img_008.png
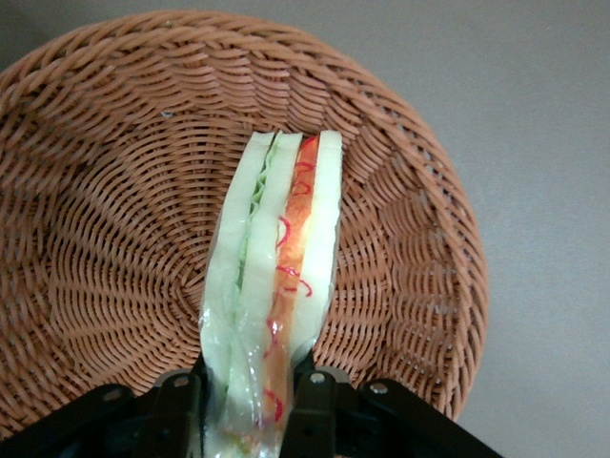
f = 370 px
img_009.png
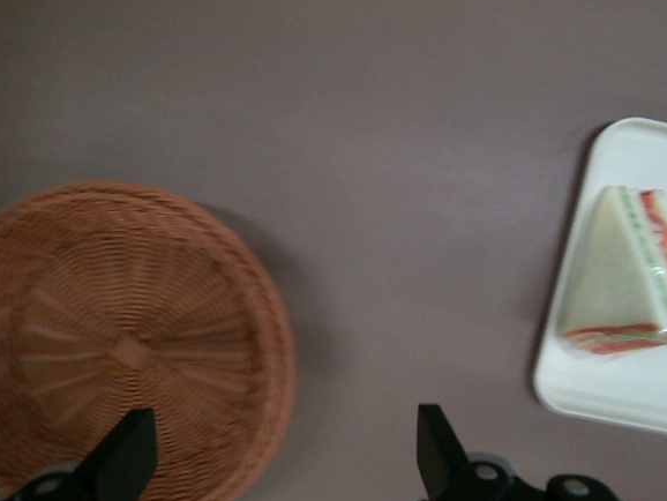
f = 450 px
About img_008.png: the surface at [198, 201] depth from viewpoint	0.226m
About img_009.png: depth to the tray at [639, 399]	0.398m
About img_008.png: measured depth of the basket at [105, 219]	0.224m
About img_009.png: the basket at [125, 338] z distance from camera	0.407m
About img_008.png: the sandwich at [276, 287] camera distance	0.139m
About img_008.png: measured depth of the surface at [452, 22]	0.219m
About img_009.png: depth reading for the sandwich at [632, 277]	0.343m
